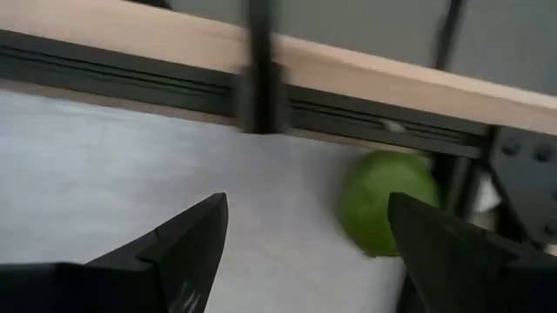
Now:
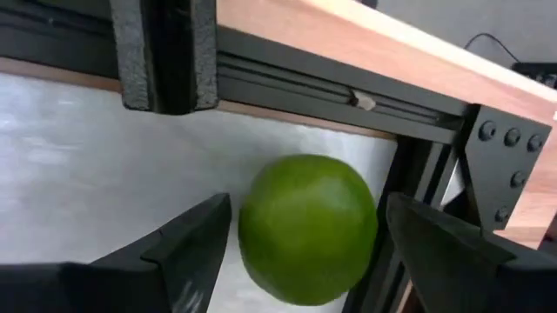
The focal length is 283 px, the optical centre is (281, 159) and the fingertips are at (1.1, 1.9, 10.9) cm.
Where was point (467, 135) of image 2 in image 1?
[490, 151]
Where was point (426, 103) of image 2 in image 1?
[449, 126]
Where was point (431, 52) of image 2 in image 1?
[455, 87]
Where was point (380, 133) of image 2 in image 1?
[414, 149]
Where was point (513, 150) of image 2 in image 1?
[548, 164]
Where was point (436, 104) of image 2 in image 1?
[458, 127]
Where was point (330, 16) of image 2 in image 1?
[370, 71]
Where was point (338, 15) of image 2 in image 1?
[377, 70]
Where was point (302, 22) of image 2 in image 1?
[348, 78]
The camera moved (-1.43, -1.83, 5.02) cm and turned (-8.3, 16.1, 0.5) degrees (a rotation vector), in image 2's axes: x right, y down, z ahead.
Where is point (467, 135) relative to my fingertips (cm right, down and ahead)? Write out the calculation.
Same point in image 1: (490, 151)
Lens distortion: small
Without the rotation = (490, 151) rotated by (8.3, -16.1, -0.5) degrees = (388, 112)
Shift in x = 388 − 467 = -79 px
Pixels from centre = 388 − 281 = 107 px
Depth = (focal length × move right − pixels from centre × move ahead) ÷ shift = (283 × (-1.43) − 107 × 5.02) ÷ (-79) = (-404.69 − 537.14) ÷ (-79) = -941.83 ÷ (-79) = 11.9 cm
Right of the camera = (x − centre x) × depth ÷ focal length = (467 − 281) × 11.9 ÷ 283 = 7.8 cm
Down from the camera = (y − centre y) × depth ÷ focal length = (135 − 159) × 11.9 ÷ 283 = -1.0 cm
Offset = (right, down, depth) − fingertips = (7.8, -1.0, 11.9) − (1.1, 1.9, 10.9) = (6.7, -2.9, 1.0) cm
If I closed now, would that point be between the fingertips? no
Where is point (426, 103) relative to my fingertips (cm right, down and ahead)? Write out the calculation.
Same point in image 1: (449, 126)
Lens distortion: small
Without the rotation = (449, 126) rotated by (8.3, -16.1, -0.5) degrees = (357, 88)
Shift in x = 357 − 426 = -69 px
Pixels from centre = 357 − 281 = 76 px
Depth = (focal length × move right − pixels from centre × move ahead) ÷ shift = (283 × (-1.43) − 76 × 5.02) ÷ (-69) = (-404.69 − 381.52) ÷ (-69) = -786.21 ÷ (-69) = 11.4 cm
Right of the camera = (x − centre x) × depth ÷ focal length = (426 − 281) × 11.4 ÷ 283 = 5.8 cm
Down from the camera = (y − centre y) × depth ÷ focal length = (103 − 159) × 11.4 ÷ 283 = -2.3 cm
Offset = (right, down, depth) − fingertips = (5.8, -2.3, 11.4) − (1.1, 1.9, 10.9) = (4.7, -4.2, 0.5) cm
If I closed now, would that point be between the fingertips? no
